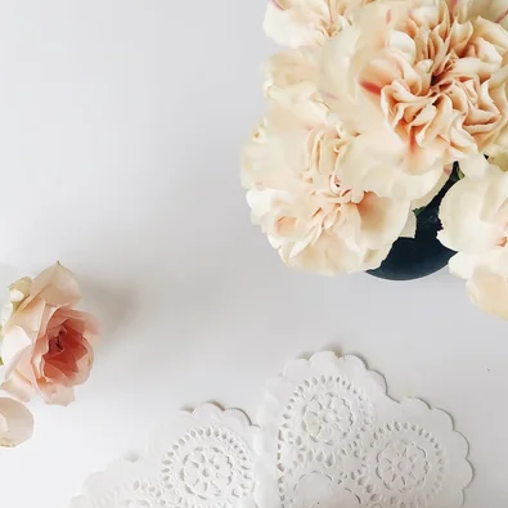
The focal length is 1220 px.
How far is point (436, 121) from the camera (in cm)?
40.6
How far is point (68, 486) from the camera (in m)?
0.603
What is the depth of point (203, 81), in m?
0.591
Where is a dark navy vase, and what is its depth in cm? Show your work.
Position in the image: (418, 247)
Endpoints: (395, 281), (457, 178)
Size in pixels = √((457 - 395)² + (281 - 178)²) = 120 px
Physical size ≈ 5.2 cm
Depth = focal length × physical size / size in pixels = 1220 × 5.2 / 120 = 52.9 cm
